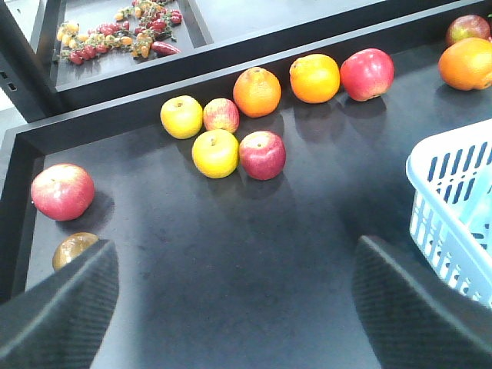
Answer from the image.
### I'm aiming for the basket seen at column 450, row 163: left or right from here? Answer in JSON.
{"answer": "right"}

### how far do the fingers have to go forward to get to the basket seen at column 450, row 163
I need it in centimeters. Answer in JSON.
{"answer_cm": 32.3}

